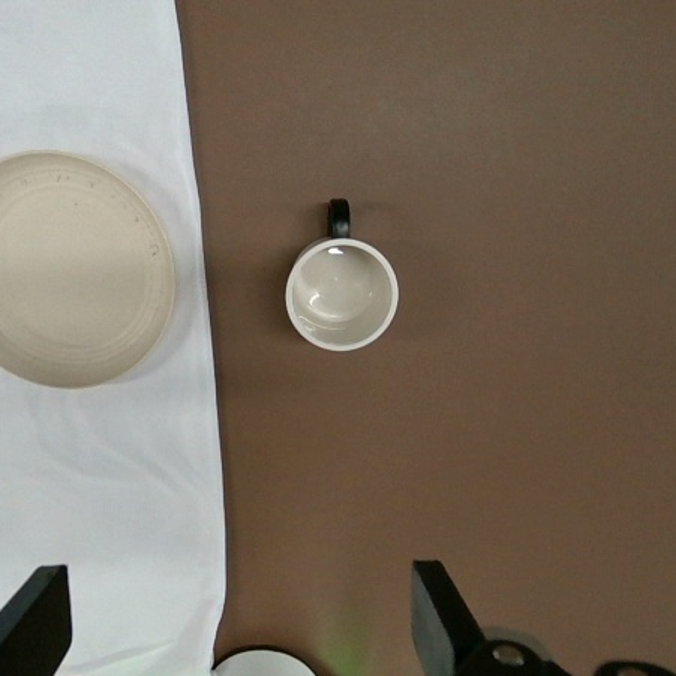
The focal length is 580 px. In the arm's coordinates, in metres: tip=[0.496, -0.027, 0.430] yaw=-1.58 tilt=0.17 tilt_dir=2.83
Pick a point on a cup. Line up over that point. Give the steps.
Cup: at (340, 288)
Where the gripper would land: (286, 301)
Error right in the image ≈ 0.053 m
Error up in the image ≈ 0.012 m
Image right, in the arm's axes = (cos(yaw), sin(yaw)) = (cos(-1.58), sin(-1.58)) = (-0.009, -1.000)
Image up, in the arm's axes = (-sin(yaw), cos(yaw)) = (1.000, -0.009)
Move = error right × image right + error up × image up = 0.053 × (-0.009, -1.000) + 0.012 × (1.000, -0.009) = (0.012, -0.053) m
New position = tip + move = (0.496, -0.027) + (0.012, -0.053) = (0.508, -0.080) m
Distance to move = √(0.012² + (-0.053)²) = 0.054 m
Lined up before moving (within 0.02 m)? 0.054 ≥ 0.02, so no
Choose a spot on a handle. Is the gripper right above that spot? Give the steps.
Handle: at (338, 206)
Where the gripper would land: (286, 301)
Error right in the image ≈ 0.047 m
Error up in the image ≈ 0.091 m
Image right, in the arm's axes = (cos(yaw), sin(yaw)) = (cos(-1.58), sin(-1.58)) = (-0.009, -1.000)
Image up, in the arm's axes = (-sin(yaw), cos(yaw)) = (1.000, -0.009)
Move = error right × image right + error up × image up = 0.047 × (-0.009, -1.000) + 0.091 × (1.000, -0.009) = (0.091, -0.048) m
New position = tip + move = (0.496, -0.027) + (0.091, -0.048) = (0.587, -0.075) m
Distance to move = √(0.091² + (-0.048)²) = 0.103 m
Lined up (within 0.02 m)? 0.103 ≥ 0.02, so no
